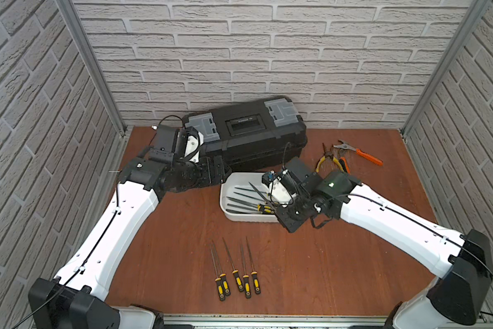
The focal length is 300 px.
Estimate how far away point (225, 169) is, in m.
0.691
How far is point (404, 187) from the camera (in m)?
1.066
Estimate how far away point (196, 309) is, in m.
0.806
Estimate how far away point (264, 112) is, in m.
1.048
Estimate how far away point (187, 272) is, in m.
0.870
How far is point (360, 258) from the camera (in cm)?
90.9
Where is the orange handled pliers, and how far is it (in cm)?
(342, 146), 116.1 cm
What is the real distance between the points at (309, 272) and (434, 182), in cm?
60.6
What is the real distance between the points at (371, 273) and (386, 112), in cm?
65.9
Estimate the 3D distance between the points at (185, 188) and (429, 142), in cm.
94.8
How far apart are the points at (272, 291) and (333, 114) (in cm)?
72.2
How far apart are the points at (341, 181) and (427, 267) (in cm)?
18.9
